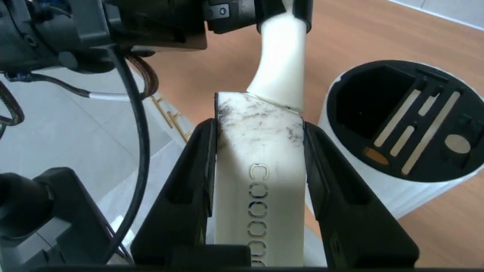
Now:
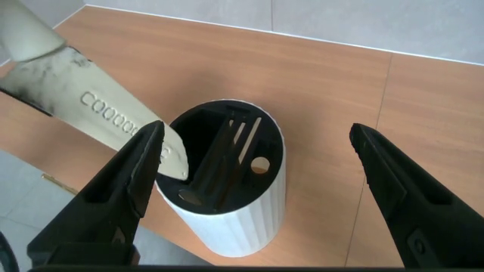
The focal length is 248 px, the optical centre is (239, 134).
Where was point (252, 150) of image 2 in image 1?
[449, 126]
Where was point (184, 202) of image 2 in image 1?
[364, 157]
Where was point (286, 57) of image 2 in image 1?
[433, 40]
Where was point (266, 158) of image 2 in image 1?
[466, 138]
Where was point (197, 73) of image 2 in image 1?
[323, 36]
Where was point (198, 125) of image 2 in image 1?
[373, 82]
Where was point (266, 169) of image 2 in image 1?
[467, 150]
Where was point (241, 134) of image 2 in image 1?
[433, 105]
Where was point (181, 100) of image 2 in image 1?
hidden
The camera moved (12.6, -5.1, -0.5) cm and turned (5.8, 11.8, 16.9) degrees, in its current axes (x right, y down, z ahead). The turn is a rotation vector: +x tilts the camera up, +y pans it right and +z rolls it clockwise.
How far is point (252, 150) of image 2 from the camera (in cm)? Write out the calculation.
Match in image 1: (449, 126)
Lens distortion: small
Corrected for the turn = (449, 126) rotated by (-5.8, -11.8, -16.9) degrees = (367, 105)
Disparity in x = 367 - 252 = 115 px
Pixels from centre = 367 - 239 = 128 px
Depth = (focal length * move right - pixels from centre * move ahead) / disparity = (248 * 12.6 - 128 * (-0.5)) / 115 = (3124.8 - (-64)) / 115 = 3188.8 / 115 = 27.7 cm
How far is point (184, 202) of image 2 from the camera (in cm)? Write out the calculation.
Match in image 1: (364, 157)
Lens distortion: small
Corrected for the turn = (364, 157) rotated by (-5.8, -11.8, -16.9) degrees = (311, 152)
Disparity in x = 311 - 184 = 127 px
Pixels from centre = 311 - 239 = 72 px
Depth = (focal length * move right - pixels from centre * move ahead) / disparity = (248 * 12.6 - 72 * (-0.5)) / 127 = (3124.8 - (-36)) / 127 = 3160.8 / 127 = 24.9 cm
